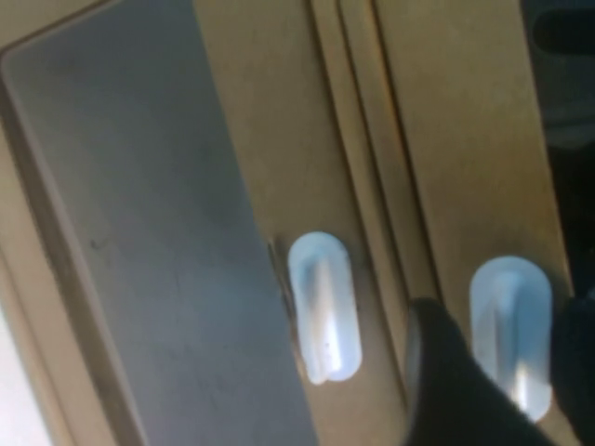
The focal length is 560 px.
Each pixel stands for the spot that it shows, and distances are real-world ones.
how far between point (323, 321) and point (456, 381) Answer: 73 millimetres
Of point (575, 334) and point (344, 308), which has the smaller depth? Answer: Point (575, 334)
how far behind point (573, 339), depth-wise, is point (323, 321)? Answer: 31 millimetres
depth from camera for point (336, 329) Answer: 140 millimetres
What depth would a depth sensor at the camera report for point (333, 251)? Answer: 135 millimetres
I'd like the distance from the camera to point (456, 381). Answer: 68 millimetres
